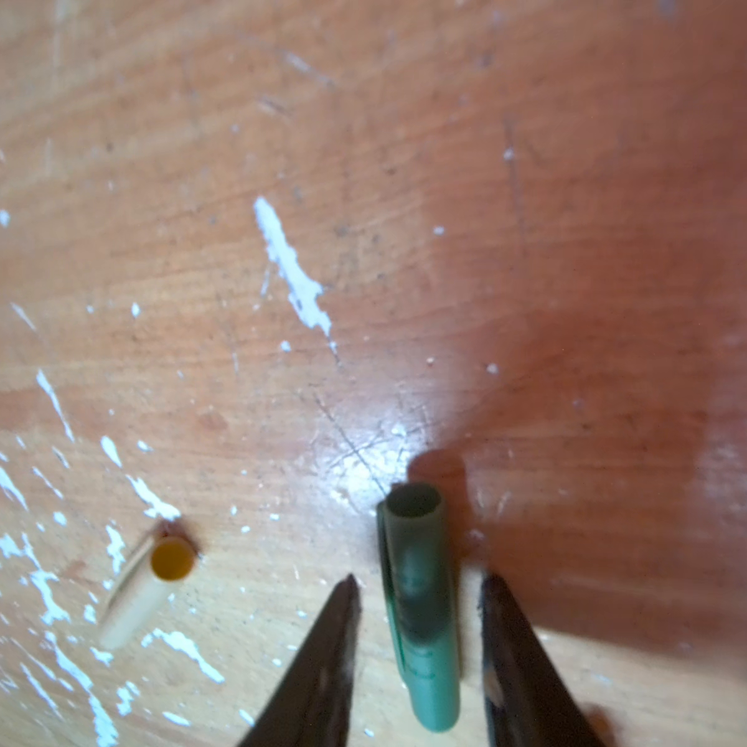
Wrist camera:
[request] Left/right offset of the green cap @ [421, 615] with respect to the end effector? [centimetres]
[reply] right by 0.1 cm
